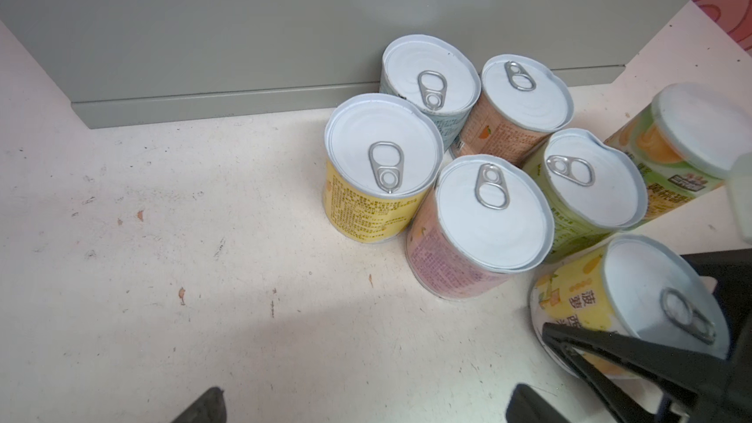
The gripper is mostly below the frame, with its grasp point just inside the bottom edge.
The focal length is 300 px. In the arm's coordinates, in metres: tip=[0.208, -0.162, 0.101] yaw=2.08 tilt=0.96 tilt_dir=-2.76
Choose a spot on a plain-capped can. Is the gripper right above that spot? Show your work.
Plain-capped can: at (524, 105)
Spot straight below the gripper: (333, 405)
Gap right in the picture ≈ 0.127 m
Gap up in the picture ≈ 0.182 m
Picture right, in the arm's axes = (cos(yaw), sin(yaw)) = (cos(2.08), sin(2.08)) = (-0.487, 0.873)
Picture up, in the arm's axes = (-sin(yaw), cos(yaw)) = (-0.873, -0.487)
Move = gap right * picture right + gap up * picture up = 0.127 * (-0.487, 0.873) + 0.182 * (-0.873, -0.487) = (-0.221, 0.022) m
Goal = tip + move = (0.208, -0.162) + (-0.221, 0.022) = (-0.013, -0.140) m
Distance to move = sqrt((-0.221)^2 + 0.022^2) = 0.222 m
Lined up (within 0.02 m)? 0.222 >= 0.02, so no
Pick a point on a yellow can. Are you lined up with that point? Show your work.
Yellow can: at (630, 290)
Spot straight below the gripper: (333, 405)
Gap right in the picture ≈ 0.160 m
Gap up in the picture ≈ 0.053 m
Picture right, in the arm's axes = (cos(yaw), sin(yaw)) = (cos(2.08), sin(2.08)) = (-0.487, 0.873)
Picture up, in the arm's axes = (-sin(yaw), cos(yaw)) = (-0.873, -0.487)
Move = gap right * picture right + gap up * picture up = 0.160 * (-0.487, 0.873) + 0.053 * (-0.873, -0.487) = (-0.124, 0.114) m
Goal = tip + move = (0.208, -0.162) + (-0.124, 0.114) = (0.084, -0.048) m
Distance to move = sqrt((-0.124)^2 + 0.114^2) = 0.168 m
Lined up (within 0.02 m)? 0.168 >= 0.02, so no
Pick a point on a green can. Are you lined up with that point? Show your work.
Green can: at (589, 180)
Spot straight below the gripper: (333, 405)
Gap right in the picture ≈ 0.161 m
Gap up in the picture ≈ 0.123 m
Picture right, in the arm's axes = (cos(yaw), sin(yaw)) = (cos(2.08), sin(2.08)) = (-0.487, 0.873)
Picture up, in the arm's axes = (-sin(yaw), cos(yaw)) = (-0.873, -0.487)
Move = gap right * picture right + gap up * picture up = 0.161 * (-0.487, 0.873) + 0.123 * (-0.873, -0.487) = (-0.186, 0.081) m
Goal = tip + move = (0.208, -0.162) + (-0.186, 0.081) = (0.022, -0.081) m
Distance to move = sqrt((-0.186)^2 + 0.081^2) = 0.203 m
Lined up (within 0.02 m)? 0.203 >= 0.02, so no
